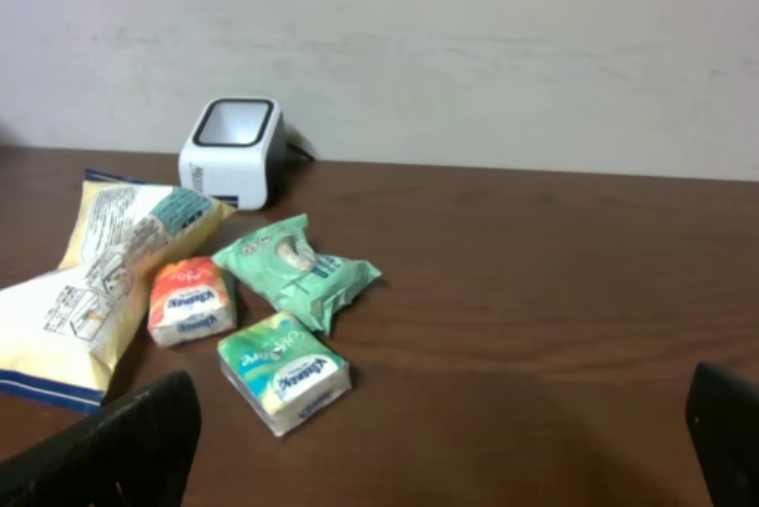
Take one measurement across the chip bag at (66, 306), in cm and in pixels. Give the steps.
True size ~ 18.5 cm
Endpoints: (9, 390), (150, 184)
Size in the image = sqrt((150 - 9)**2 + (390 - 184)**2) = 250 px
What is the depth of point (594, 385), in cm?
30.7
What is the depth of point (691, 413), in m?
0.094
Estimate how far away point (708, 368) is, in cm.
9.0
